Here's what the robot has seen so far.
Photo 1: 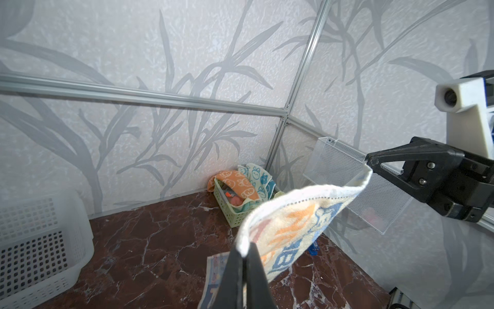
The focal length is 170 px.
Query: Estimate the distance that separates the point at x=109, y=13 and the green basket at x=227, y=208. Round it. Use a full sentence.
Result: The point at x=109, y=13 and the green basket at x=227, y=208 are 25 inches apart.
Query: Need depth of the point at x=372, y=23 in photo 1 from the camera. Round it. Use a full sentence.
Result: The camera depth at the point at x=372, y=23 in photo 1 is 26 inches.
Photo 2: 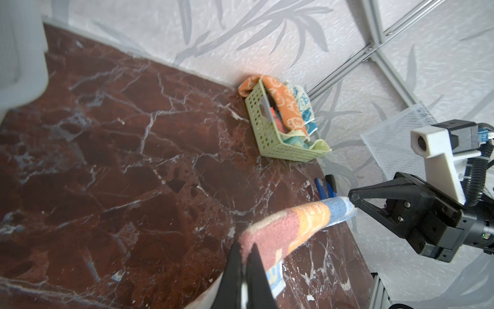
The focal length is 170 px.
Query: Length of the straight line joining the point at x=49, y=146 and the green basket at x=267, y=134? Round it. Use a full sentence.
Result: The point at x=49, y=146 and the green basket at x=267, y=134 are 16 inches apart.
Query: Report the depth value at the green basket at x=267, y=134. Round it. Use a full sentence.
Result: The green basket at x=267, y=134 lies at roughly 19 inches from the camera.
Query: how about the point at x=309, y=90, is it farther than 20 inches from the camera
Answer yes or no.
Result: yes
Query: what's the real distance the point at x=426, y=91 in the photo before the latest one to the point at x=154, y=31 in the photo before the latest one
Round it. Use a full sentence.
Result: In the real scene, the point at x=426, y=91 in the photo before the latest one and the point at x=154, y=31 in the photo before the latest one are separated by 33 inches, point to point.
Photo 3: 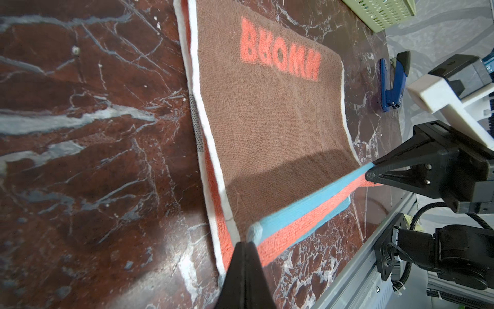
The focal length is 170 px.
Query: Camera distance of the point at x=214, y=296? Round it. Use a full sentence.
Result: The distance from the camera to the point at x=214, y=296 comes out to 6 inches.
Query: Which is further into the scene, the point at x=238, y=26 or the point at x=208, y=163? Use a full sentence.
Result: Of the pair the point at x=238, y=26 and the point at x=208, y=163, the one farther out is the point at x=238, y=26.
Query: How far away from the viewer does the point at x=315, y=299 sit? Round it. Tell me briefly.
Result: The point at x=315, y=299 is at a depth of 9 inches.
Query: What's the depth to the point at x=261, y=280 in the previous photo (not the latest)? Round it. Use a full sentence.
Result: The camera is separated from the point at x=261, y=280 in the previous photo (not the latest) by 3 inches.
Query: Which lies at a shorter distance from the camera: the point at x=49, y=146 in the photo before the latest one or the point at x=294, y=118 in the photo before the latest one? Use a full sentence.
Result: Of the point at x=49, y=146 in the photo before the latest one and the point at x=294, y=118 in the photo before the latest one, nearest the camera position is the point at x=49, y=146 in the photo before the latest one.
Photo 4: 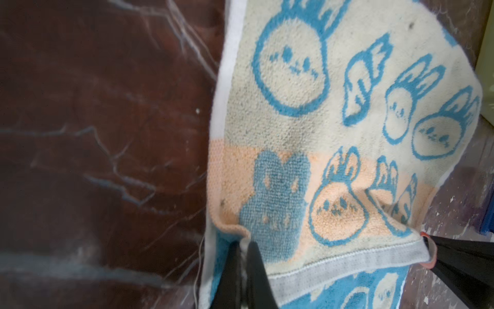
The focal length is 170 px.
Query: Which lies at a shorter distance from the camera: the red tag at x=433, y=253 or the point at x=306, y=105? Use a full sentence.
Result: Looking at the red tag at x=433, y=253 and the point at x=306, y=105, what sits nearer the lens is the point at x=306, y=105.
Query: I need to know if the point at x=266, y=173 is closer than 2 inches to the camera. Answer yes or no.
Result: no
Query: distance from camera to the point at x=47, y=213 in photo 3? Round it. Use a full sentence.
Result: The z-distance from the camera to the point at x=47, y=213 in photo 3 is 4 inches.
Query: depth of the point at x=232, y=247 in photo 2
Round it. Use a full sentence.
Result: The point at x=232, y=247 in photo 2 sits 3 inches from the camera.
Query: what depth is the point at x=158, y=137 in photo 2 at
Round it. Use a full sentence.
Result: The camera sees the point at x=158, y=137 in photo 2 at a depth of 12 inches.
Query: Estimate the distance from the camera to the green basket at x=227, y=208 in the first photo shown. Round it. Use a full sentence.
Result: The distance from the camera to the green basket at x=227, y=208 in the first photo shown is 27 inches.
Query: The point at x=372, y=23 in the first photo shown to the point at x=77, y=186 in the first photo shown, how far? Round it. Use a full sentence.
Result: The distance from the point at x=372, y=23 in the first photo shown to the point at x=77, y=186 in the first photo shown is 45 inches.
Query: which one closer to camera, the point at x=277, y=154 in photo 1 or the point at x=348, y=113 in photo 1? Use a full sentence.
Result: Comparing the point at x=277, y=154 in photo 1 with the point at x=348, y=113 in photo 1, the nearer to the camera is the point at x=348, y=113 in photo 1.
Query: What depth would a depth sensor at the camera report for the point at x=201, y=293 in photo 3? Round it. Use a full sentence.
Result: The distance from the camera to the point at x=201, y=293 in photo 3 comes out to 5 inches.
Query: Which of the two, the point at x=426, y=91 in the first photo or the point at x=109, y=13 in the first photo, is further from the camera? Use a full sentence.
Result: Checking the point at x=426, y=91 in the first photo against the point at x=109, y=13 in the first photo, the farther from the camera turns out to be the point at x=426, y=91 in the first photo.
